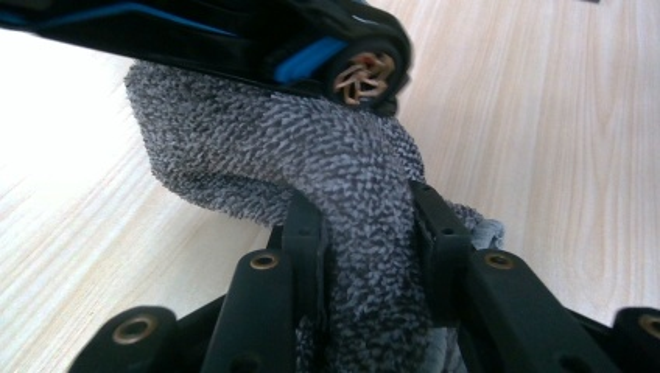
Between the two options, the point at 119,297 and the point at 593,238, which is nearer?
the point at 119,297

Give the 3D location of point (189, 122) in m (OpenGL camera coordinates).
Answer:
(-0.037, 0.017, -0.088)

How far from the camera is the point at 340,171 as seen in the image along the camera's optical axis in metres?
0.081

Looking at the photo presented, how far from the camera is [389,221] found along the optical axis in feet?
0.263

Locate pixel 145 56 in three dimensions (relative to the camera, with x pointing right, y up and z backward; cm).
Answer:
(-3.8, 2.7, -7.0)

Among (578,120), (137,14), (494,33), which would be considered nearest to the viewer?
(137,14)

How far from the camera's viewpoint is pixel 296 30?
76mm

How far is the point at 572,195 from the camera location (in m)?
0.186

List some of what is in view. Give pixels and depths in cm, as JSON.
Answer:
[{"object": "bunched grey terry cloth", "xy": [312, 156], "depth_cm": 8.2}, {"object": "car", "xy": [234, 39], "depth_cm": 7.4}]

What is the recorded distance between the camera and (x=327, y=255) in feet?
0.264

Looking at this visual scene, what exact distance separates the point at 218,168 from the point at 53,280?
0.381 feet

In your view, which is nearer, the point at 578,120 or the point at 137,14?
the point at 137,14

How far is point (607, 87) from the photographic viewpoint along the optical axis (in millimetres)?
231

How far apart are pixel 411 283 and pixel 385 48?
0.058 metres

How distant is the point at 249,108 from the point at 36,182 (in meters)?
0.157

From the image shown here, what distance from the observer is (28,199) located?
166 mm

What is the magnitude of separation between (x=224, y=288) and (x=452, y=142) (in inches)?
5.79

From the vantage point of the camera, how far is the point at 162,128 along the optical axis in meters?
0.091
